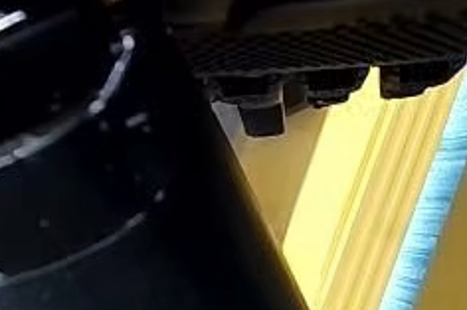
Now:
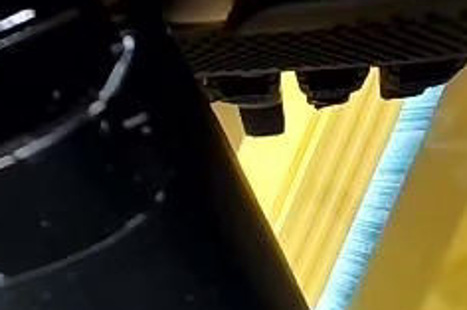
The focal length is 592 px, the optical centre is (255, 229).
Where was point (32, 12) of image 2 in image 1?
on the gripper
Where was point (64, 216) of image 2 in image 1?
on the gripper
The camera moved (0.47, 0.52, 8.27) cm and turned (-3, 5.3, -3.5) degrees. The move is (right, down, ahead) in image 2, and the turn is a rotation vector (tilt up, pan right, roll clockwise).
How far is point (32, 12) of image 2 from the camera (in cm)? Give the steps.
Match in image 1: it moves with the camera, so can't triangulate
Depth by eye ≈ 6.0 cm
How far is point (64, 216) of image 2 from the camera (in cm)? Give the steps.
Match in image 1: it moves with the camera, so can't triangulate
Depth by eye ≈ 6.6 cm
